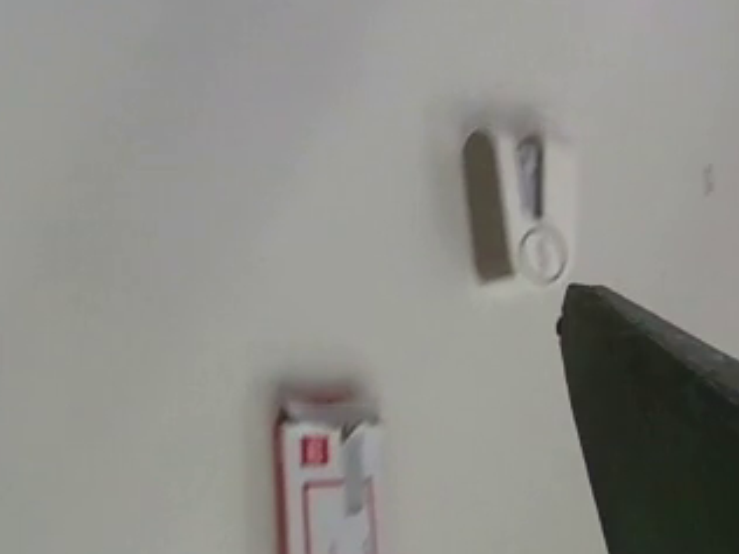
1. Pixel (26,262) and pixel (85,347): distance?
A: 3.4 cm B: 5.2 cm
A
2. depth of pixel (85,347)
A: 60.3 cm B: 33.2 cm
B
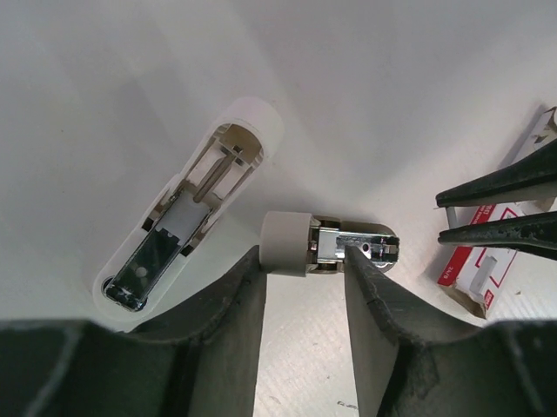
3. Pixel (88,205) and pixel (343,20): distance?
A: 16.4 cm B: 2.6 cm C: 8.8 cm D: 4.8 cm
A
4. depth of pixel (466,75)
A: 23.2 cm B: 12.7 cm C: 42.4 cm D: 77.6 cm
A
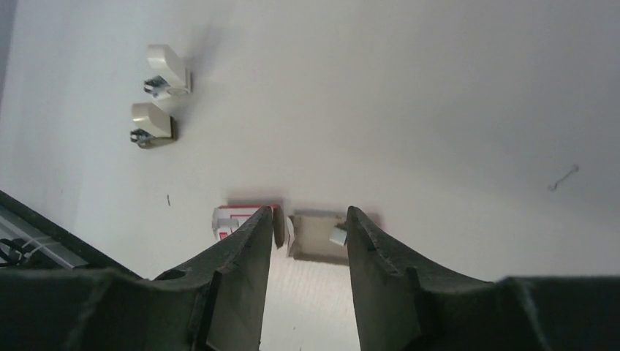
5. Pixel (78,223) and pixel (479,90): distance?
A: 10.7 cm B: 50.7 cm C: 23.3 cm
B
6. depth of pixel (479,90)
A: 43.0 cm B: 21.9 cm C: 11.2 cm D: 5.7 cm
B
